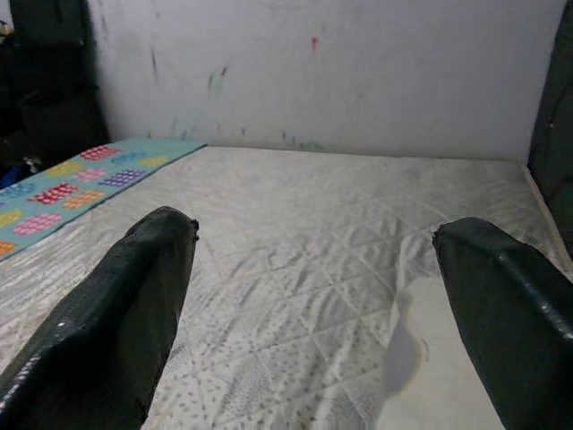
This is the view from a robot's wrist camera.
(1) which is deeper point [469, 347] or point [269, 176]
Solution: point [269, 176]
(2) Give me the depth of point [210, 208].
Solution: approximately 42.9in
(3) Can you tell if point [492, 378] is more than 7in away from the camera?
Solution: no
